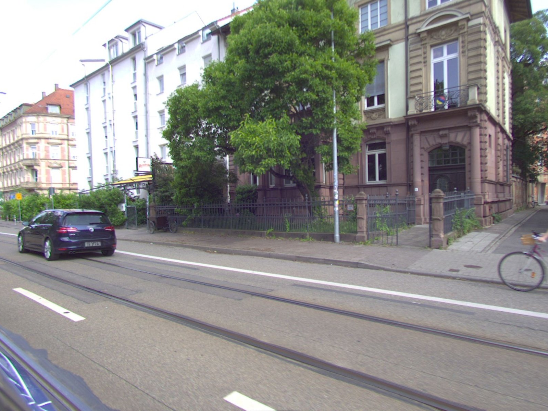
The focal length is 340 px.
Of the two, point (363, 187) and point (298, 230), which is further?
point (363, 187)

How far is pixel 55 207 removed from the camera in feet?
96.1

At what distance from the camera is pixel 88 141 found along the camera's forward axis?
39.8 meters

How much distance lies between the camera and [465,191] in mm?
14629

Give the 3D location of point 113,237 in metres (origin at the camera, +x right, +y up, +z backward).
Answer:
(-4.38, -0.85, -9.54)

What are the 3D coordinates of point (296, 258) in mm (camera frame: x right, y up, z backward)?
(657, -1515, -10098)

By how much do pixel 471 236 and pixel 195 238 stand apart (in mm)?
11573

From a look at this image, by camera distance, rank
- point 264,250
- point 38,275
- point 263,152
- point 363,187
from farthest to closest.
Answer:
point 363,187 → point 264,250 → point 263,152 → point 38,275

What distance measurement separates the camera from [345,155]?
1216 cm

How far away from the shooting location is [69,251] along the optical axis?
8.90 metres

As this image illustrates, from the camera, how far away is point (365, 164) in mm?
17855

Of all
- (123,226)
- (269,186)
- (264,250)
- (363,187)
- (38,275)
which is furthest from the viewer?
(269,186)

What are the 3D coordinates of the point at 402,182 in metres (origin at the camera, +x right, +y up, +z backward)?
(6.27, 1.09, -16.40)

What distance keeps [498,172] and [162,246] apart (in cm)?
1637

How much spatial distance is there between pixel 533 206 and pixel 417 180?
83.1 feet

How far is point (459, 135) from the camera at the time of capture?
1453 cm

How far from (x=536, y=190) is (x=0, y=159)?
85.5 meters

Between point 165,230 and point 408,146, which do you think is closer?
point 408,146

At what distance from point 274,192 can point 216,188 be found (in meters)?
3.25

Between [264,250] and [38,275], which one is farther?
[264,250]

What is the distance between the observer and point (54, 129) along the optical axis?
5584 cm

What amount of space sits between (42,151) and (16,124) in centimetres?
807

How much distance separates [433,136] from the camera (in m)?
15.2
